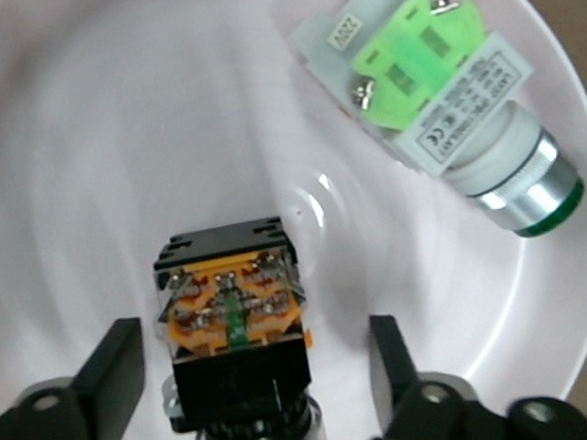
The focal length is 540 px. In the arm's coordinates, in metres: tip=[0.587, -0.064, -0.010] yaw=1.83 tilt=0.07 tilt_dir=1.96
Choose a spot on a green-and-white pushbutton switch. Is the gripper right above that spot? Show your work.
Green-and-white pushbutton switch: at (434, 97)
Going straight down, the gripper lands at: (254, 338)
Offset right in the picture ≈ 0.043 m
Offset up in the picture ≈ 0.072 m
Picture right, in the arm's axes = (cos(yaw), sin(yaw)) = (cos(1.83), sin(1.83)) = (-0.256, 0.967)
Picture up, in the arm's axes = (-sin(yaw), cos(yaw)) = (-0.967, -0.256)
Move = offset right * picture right + offset up * picture up = 0.043 * (-0.256, 0.967) + 0.072 * (-0.967, -0.256) = (-0.081, 0.023) m
Goal = tip + move = (0.587, -0.064) + (-0.081, 0.023) = (0.506, -0.041) m
Length of the move = sqrt((-0.081)^2 + 0.023^2) = 0.084 m
Lined up (within 0.02 m)? 0.084 >= 0.02, so no
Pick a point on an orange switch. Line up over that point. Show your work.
Orange switch: at (234, 330)
Going straight down, the gripper lands at: (254, 338)
Offset right in the picture ≈ -0.005 m
Offset up in the picture ≈ 0.019 m
Picture right, in the arm's axes = (cos(yaw), sin(yaw)) = (cos(1.83), sin(1.83)) = (-0.256, 0.967)
Picture up, in the arm's axes = (-sin(yaw), cos(yaw)) = (-0.967, -0.256)
Move = offset right * picture right + offset up * picture up = -0.005 * (-0.256, 0.967) + 0.019 * (-0.967, -0.256) = (-0.017, -0.010) m
Goal = tip + move = (0.587, -0.064) + (-0.017, -0.010) = (0.570, -0.074) m
Length of the move = sqrt((-0.017)^2 + (-0.010)^2) = 0.01972 m
Lined up before moving (within 0.02 m)? 0.01972 < 0.02, so yes
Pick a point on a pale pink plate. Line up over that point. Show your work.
Pale pink plate: at (51, 126)
Going straight down, the gripper lands at: (254, 338)
Offset right in the picture ≈ -0.054 m
Offset up in the picture ≈ 0.066 m
Picture right, in the arm's axes = (cos(yaw), sin(yaw)) = (cos(1.83), sin(1.83)) = (-0.256, 0.967)
Picture up, in the arm's axes = (-sin(yaw), cos(yaw)) = (-0.967, -0.256)
Move = offset right * picture right + offset up * picture up = -0.054 * (-0.256, 0.967) + 0.066 * (-0.967, -0.256) = (-0.050, -0.069) m
Goal = tip + move = (0.587, -0.064) + (-0.050, -0.069) = (0.537, -0.133) m
Length of the move = sqrt((-0.050)^2 + (-0.069)^2) = 0.085 m
Lined up before moving (within 0.02 m)? 0.085 >= 0.02, so no
